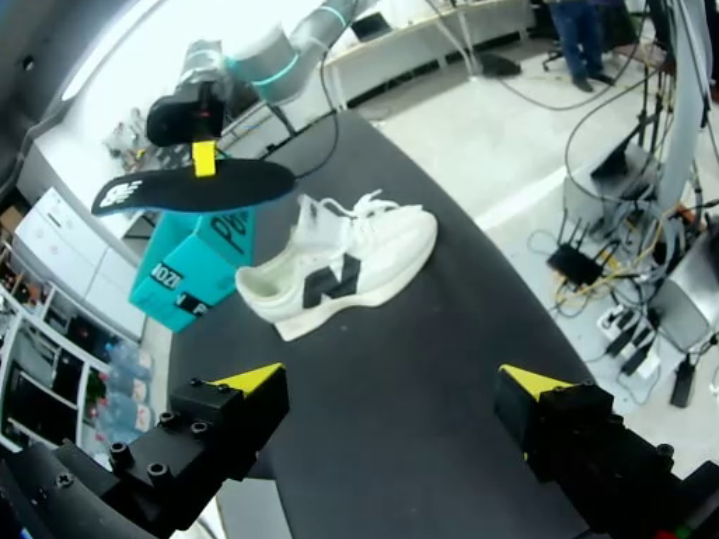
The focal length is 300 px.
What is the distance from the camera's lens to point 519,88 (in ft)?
6.274

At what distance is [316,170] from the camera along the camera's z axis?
2.412ft

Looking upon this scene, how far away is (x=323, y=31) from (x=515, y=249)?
1.062 meters

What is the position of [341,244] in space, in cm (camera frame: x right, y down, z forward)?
(-2.3, -3.1, 36.3)

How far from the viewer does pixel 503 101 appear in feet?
6.175

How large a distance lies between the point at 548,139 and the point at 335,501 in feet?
6.547

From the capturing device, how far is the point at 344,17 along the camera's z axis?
46.2 cm

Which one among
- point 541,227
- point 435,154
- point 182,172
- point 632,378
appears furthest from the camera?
point 435,154

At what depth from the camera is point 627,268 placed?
0.700m

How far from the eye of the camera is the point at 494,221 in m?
1.289

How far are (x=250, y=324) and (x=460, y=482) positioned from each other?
42.2 cm

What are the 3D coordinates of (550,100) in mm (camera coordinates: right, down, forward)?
(1436, -1311, 1651)

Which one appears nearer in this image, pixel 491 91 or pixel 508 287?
pixel 508 287

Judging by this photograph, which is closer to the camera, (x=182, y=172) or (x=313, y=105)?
(x=182, y=172)

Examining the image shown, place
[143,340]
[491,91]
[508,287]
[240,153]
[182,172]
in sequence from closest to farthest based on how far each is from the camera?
[182,172] < [508,287] < [491,91] < [143,340] < [240,153]

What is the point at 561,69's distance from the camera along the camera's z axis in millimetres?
1825

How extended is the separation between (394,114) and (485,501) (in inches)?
113.05

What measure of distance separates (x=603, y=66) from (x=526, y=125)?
147.2 cm

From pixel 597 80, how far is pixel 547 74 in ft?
1.646

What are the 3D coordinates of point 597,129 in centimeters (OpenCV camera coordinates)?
(150.4, -89.8, 127.6)

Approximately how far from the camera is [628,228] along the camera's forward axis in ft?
2.456

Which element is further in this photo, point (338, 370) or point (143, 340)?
point (143, 340)

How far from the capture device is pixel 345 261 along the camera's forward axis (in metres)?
0.373
